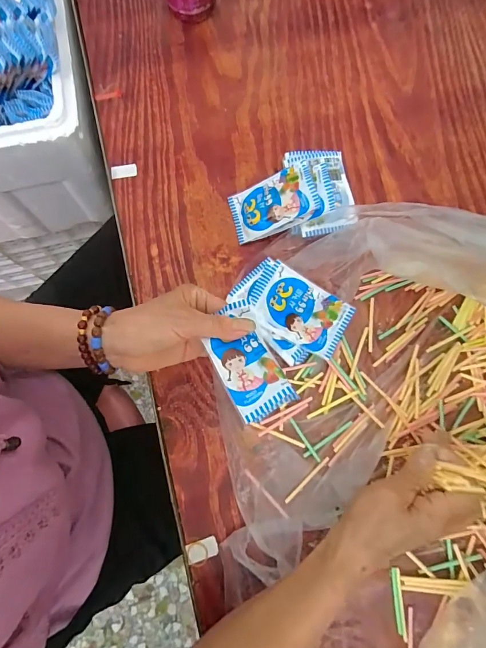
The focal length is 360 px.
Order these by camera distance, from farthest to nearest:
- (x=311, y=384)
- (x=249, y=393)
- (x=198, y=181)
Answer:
(x=198, y=181)
(x=311, y=384)
(x=249, y=393)

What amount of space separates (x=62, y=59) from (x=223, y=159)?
10.21 inches

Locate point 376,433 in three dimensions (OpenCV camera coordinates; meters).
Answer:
(0.140, 0.114, 0.399)

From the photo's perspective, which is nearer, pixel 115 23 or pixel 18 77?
pixel 18 77

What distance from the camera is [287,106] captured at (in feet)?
1.562

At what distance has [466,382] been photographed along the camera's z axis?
0.414m

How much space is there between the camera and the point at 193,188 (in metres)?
0.450

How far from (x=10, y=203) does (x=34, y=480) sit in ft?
1.449

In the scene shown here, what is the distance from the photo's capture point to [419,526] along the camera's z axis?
1.029 feet

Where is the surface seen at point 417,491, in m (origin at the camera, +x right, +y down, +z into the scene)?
(0.150, 0.143, 0.331)

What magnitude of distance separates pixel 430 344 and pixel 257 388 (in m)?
0.241

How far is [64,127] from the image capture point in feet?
1.413

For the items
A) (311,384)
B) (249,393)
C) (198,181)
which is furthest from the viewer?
(198,181)

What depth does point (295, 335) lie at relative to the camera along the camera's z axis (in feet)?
1.304

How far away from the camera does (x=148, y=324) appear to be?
30.3cm

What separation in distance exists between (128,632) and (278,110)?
1141mm

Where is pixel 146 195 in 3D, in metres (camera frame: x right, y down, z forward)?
(-0.122, -0.163, 0.444)

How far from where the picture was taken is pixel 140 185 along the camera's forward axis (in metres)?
0.446

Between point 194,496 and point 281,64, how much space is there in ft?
1.818

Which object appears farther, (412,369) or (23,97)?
(23,97)

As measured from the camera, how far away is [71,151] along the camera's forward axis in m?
0.459

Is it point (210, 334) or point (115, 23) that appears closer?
point (210, 334)

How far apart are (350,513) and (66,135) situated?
51.9 centimetres
